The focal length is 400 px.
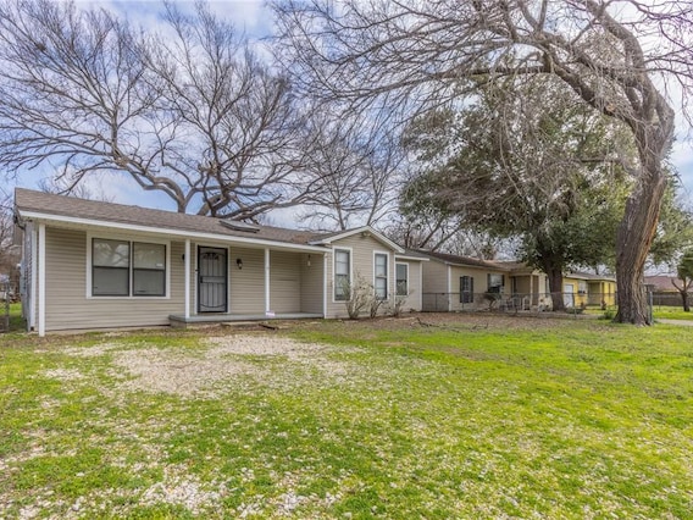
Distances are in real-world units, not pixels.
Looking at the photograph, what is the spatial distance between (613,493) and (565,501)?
0.35m

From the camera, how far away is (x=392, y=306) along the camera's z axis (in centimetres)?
1526

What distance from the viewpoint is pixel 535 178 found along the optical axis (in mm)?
6310

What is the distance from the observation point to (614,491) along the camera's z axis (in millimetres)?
2399

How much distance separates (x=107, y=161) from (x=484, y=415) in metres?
20.4

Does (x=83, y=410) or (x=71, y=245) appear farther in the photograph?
(x=71, y=245)

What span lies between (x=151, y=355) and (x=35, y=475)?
13.0 ft

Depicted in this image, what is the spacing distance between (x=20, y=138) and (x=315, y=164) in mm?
11811

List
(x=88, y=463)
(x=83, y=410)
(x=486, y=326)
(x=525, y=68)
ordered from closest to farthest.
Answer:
(x=88, y=463) → (x=83, y=410) → (x=525, y=68) → (x=486, y=326)

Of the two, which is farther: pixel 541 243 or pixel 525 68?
pixel 541 243

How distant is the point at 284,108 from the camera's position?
16597 millimetres

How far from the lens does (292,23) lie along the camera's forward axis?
18.5 feet

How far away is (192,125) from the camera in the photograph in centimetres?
1889

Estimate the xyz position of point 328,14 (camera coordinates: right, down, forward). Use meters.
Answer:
(-0.24, -3.40, 5.56)

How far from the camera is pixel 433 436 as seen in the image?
3.16 m

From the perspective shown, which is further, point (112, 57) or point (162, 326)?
point (112, 57)

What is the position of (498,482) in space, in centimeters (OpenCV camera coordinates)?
(93, 137, 245)

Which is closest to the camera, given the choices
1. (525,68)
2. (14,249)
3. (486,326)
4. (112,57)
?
(525,68)

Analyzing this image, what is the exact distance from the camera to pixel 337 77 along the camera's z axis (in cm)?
588

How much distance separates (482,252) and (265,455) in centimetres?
2254

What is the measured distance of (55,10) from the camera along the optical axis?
1429 cm

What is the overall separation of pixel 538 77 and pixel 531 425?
5.48 metres

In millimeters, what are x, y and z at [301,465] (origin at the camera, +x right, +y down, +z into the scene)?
(-288, 1337, 2615)
